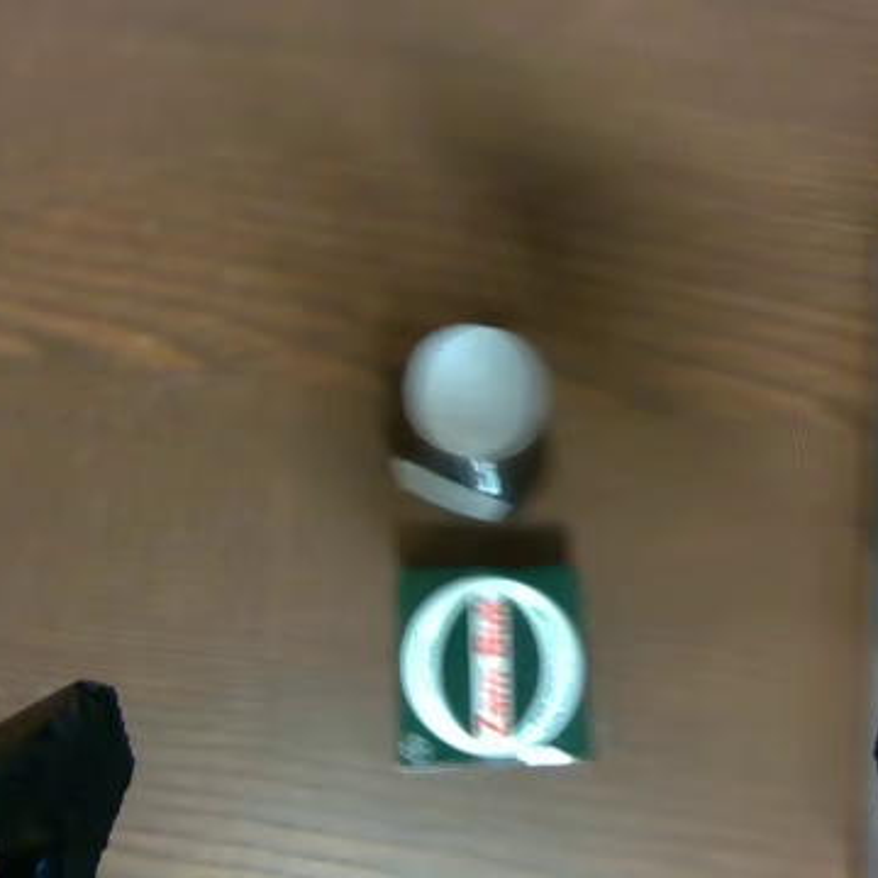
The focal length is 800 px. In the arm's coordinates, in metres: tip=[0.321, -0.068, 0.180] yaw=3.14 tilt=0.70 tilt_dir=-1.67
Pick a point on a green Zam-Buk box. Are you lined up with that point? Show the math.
Green Zam-Buk box: pixel (491, 647)
Where the gripper would land if lowered vertically: (435, 667)
Gap right in the picture ≈ 0.018 m
Gap up in the picture ≈ 0.007 m
Picture right, in the arm's axes = (cos(yaw), sin(yaw)) = (cos(3.14), sin(3.14)) = (-1.000, 0.002)
Picture up, in the arm's axes = (-sin(yaw), cos(yaw)) = (-0.002, -1.000)
Move = gap right × picture right + gap up × picture up = 0.018 × (-1.000, 0.002) + 0.007 × (-0.002, -1.000) = (-0.018, -0.007) m
Target = tip + move = (0.321, -0.068) + (-0.018, -0.007) = (0.303, -0.075) m
Distance to move = √((-0.018)² + (-0.007)²) = 0.019 m
Lined up (within 0.02 m)? 0.019 < 0.02, so yes
